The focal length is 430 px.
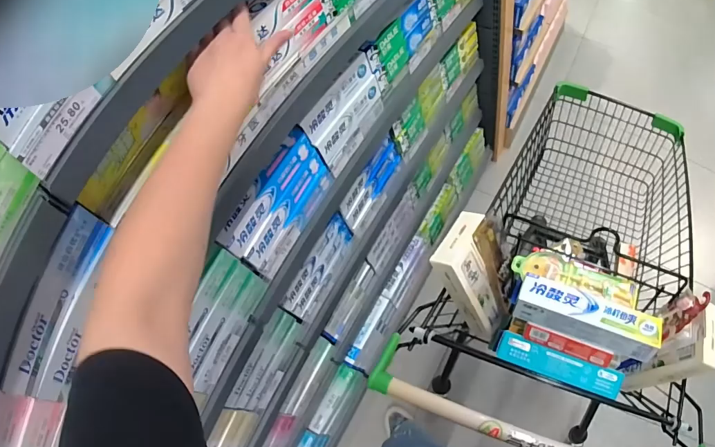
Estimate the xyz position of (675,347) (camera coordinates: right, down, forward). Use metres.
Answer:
(0.513, 0.194, 0.529)

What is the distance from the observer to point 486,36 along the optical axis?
1161 mm

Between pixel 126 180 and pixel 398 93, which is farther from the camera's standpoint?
pixel 398 93

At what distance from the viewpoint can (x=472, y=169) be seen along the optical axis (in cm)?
148.2

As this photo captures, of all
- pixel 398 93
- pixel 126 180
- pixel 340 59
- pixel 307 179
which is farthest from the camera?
pixel 398 93

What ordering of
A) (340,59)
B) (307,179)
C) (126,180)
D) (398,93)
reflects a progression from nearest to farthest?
(126,180) → (340,59) → (307,179) → (398,93)

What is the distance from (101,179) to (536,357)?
654 mm

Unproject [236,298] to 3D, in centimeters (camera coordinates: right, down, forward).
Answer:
(-20.5, 12.1, 68.5)

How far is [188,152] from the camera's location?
348 mm

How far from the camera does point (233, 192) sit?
0.577 m

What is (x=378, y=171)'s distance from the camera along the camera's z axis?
3.260 feet

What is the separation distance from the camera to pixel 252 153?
58.7 centimetres

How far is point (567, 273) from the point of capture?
24.77 inches

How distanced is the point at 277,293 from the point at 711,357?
0.758 m

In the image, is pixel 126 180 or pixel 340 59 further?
pixel 340 59

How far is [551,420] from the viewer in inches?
45.81

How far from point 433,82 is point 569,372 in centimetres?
76.5

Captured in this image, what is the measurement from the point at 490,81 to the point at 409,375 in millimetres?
995

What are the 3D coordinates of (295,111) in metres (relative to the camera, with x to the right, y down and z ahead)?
(-0.099, -0.173, 0.643)

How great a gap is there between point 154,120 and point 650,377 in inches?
34.07

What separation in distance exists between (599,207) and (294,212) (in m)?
0.827

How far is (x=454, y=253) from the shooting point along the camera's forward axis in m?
0.643
